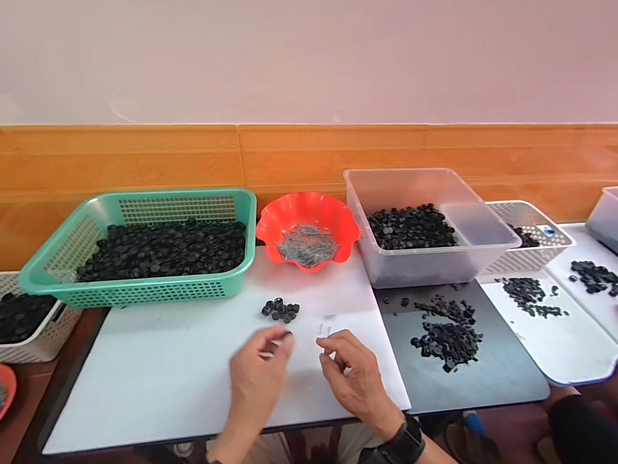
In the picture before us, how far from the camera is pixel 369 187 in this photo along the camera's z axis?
772 mm

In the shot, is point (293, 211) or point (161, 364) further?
point (293, 211)

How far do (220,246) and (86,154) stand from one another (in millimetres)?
369

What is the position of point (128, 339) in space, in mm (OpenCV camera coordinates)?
(-319, 190, 496)

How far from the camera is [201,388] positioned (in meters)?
0.482

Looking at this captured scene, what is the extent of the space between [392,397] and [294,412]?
0.523ft

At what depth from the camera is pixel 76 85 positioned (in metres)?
0.572

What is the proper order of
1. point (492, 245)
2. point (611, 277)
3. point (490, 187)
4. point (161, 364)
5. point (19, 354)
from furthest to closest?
1. point (490, 187)
2. point (611, 277)
3. point (19, 354)
4. point (492, 245)
5. point (161, 364)

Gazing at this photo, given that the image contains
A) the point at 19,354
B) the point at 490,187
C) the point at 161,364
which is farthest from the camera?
the point at 490,187

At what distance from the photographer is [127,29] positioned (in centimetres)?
54.9

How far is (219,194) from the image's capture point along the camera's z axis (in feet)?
2.305

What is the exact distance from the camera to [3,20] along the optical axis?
49.9cm

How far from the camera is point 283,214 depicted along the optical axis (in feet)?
2.332

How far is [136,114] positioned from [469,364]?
849mm

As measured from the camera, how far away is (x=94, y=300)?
1.669 feet

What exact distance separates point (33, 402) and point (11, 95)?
63.7 centimetres

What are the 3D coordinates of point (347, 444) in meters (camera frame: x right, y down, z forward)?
(0.076, 0.415, 0.549)

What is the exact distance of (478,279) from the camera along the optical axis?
0.770 metres

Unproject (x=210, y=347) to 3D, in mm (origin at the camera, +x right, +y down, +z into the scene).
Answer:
(-182, 213, 519)

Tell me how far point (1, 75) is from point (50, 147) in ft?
0.452

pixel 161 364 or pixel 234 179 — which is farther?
pixel 234 179

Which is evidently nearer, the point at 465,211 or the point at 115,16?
the point at 115,16

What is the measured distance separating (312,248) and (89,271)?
47.2cm
